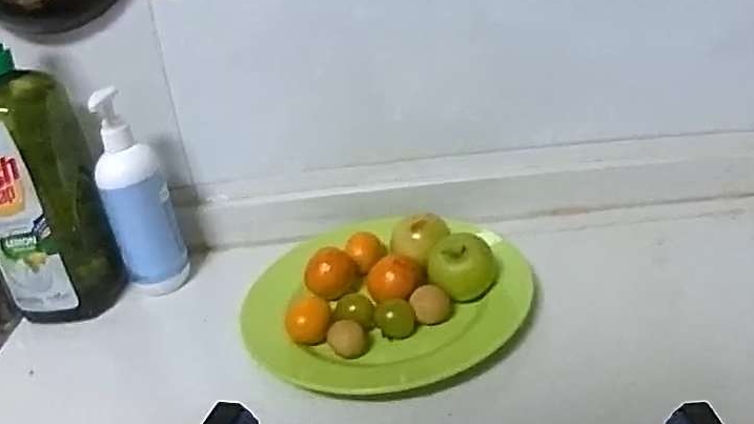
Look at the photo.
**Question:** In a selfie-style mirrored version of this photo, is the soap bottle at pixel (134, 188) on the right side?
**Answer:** Yes.

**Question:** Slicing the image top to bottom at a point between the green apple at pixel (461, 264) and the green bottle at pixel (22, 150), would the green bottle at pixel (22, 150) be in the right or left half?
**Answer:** Left.

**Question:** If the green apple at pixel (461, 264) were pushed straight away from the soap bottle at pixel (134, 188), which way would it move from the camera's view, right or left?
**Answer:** Right.

